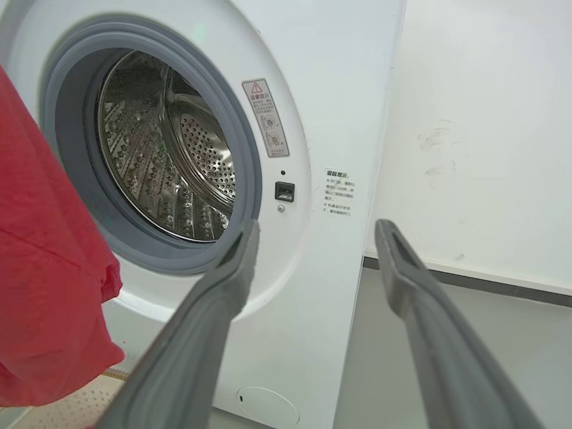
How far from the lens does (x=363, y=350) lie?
2.360ft

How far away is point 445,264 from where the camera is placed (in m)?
0.909

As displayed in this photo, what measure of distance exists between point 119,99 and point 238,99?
30.9 cm

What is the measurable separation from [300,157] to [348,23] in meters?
0.130

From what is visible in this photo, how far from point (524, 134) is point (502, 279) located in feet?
1.456

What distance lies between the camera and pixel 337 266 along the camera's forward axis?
33.7 cm

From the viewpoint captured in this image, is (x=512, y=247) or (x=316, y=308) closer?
(x=316, y=308)

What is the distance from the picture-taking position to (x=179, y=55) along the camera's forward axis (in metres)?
0.317

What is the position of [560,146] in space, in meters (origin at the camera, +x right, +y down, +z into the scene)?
(0.707, -0.176, 0.676)

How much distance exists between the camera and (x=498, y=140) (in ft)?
2.382

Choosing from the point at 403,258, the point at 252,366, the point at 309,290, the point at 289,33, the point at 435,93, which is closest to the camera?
the point at 403,258

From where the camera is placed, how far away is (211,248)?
1.373ft

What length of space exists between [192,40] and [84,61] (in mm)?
175

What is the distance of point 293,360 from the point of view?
43.2cm

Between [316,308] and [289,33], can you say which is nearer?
[289,33]

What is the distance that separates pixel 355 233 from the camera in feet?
1.023

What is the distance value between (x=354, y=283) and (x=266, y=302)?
126 mm

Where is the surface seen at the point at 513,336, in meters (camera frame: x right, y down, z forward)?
(0.620, 0.336, 0.734)

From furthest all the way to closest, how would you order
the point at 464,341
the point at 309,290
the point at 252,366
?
the point at 252,366, the point at 309,290, the point at 464,341

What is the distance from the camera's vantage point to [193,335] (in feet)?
0.227

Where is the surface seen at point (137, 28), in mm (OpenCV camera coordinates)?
(-158, -199, 320)

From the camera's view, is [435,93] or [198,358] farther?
[435,93]

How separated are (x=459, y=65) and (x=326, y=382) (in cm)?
78.2
